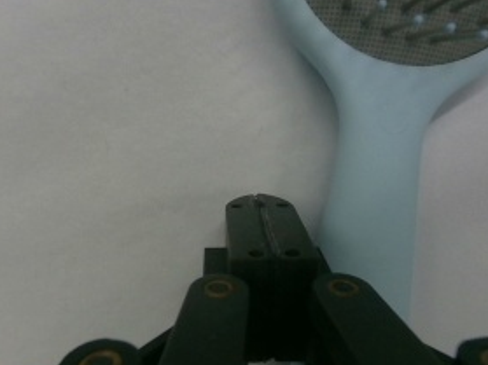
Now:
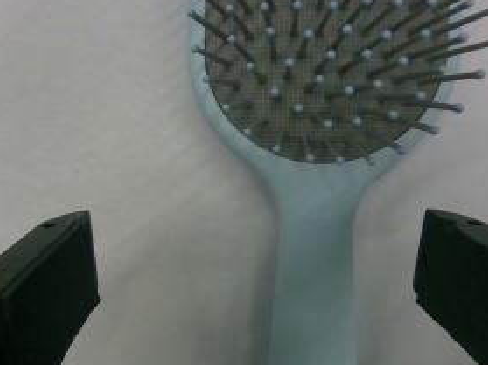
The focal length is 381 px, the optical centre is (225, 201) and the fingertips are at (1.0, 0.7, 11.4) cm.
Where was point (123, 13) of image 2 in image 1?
out of view
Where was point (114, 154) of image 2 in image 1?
[169, 70]
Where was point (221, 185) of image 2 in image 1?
[281, 106]
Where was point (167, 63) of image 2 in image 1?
out of view
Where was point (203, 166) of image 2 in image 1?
[264, 85]
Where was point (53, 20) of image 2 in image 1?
out of view
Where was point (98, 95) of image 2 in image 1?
[158, 7]
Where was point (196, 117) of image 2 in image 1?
[265, 20]
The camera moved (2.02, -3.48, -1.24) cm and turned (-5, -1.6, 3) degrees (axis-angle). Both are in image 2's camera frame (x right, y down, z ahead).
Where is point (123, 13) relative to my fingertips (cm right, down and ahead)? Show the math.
Same point in image 1: out of view, so can't triangulate
Depth: about 12.3 cm
Right of the camera = (x - centre x) * depth / focal length = (123 - 225) * 12.3 / 381 = -3.3 cm
Down from the camera = (y - centre y) * depth / focal length = (13 - 201) * 12.3 / 381 = -6.1 cm
Offset = (right, down, depth) - fingertips = (-3.3, -6.1, 12.3) - (1.0, 0.7, 11.4) = (-4.3, -6.8, 0.9) cm
Is that point where the fingertips would close? no
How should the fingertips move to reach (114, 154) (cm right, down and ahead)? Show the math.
Same point in image 1: (169, 70)
Lens distortion: small
Corrected for the turn = (169, 70) rotated by (5, 1.6, -3) degrees = (170, 35)
Disparity in y = 35 - 154 = -119 px
Pixels from centre = 35 - 201 = -166 px
Depth = (focal length * move down - pixels from centre * move ahead) / disparity = (381 * (-3.48) - (-166) * (-1.24)) / (-119) = (-1325.88 - 205.84) / (-119) = -1531.72 / (-119) = 12.9 cm
Right of the camera = (x - centre x) * depth / focal length = (114 - 225) * 12.9 / 381 = -3.8 cm
Down from the camera = (y - centre y) * depth / focal length = (154 - 201) * 12.9 / 381 = -1.6 cm
Offset = (right, down, depth) - fingertips = (-3.8, -1.6, 12.9) - (1.0, 0.7, 11.4) = (-4.8, -2.3, 1.5) cm
Is that point where the fingertips would close? no
